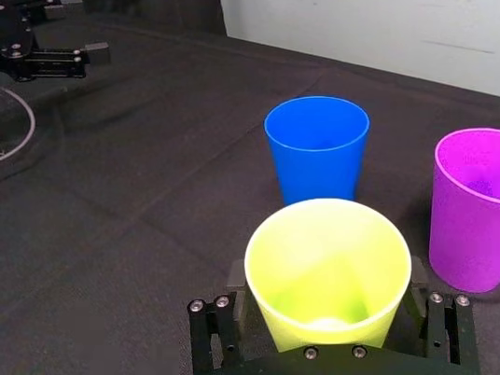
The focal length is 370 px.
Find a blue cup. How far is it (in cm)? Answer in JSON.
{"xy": [315, 132], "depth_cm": 26.3}
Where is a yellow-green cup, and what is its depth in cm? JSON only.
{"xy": [328, 260], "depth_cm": 17.9}
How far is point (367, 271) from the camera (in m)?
0.173
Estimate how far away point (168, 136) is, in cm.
36.8
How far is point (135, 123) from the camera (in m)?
0.390
